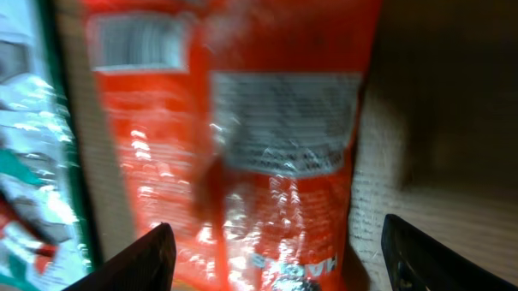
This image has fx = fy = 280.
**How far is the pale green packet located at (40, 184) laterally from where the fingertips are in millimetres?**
134 mm to the left

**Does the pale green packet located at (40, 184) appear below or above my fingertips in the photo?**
above

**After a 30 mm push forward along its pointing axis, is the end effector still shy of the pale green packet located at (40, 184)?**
yes

